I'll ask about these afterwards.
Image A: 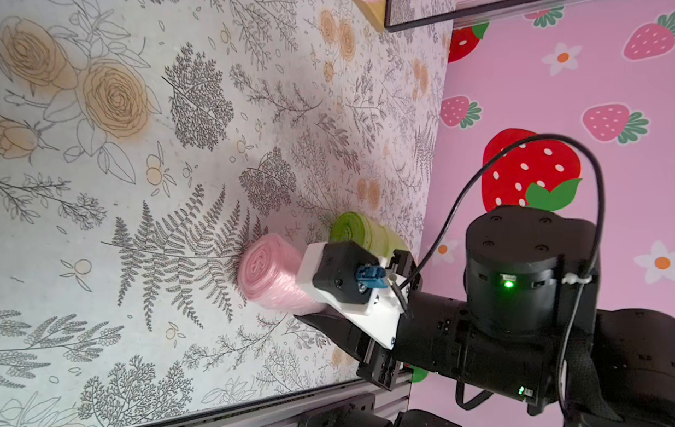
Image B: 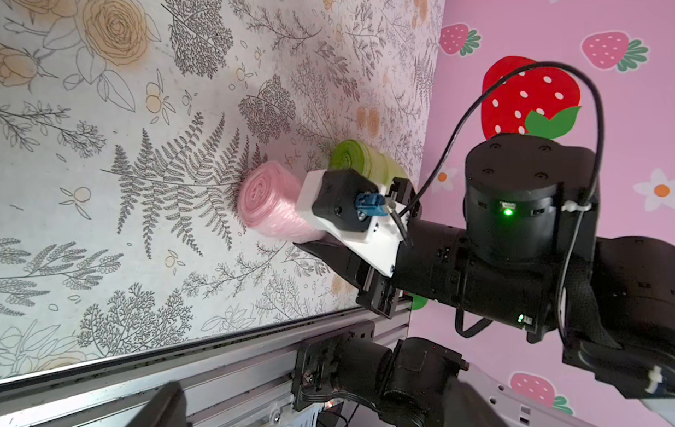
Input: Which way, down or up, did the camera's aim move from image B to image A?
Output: up
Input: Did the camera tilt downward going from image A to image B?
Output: yes
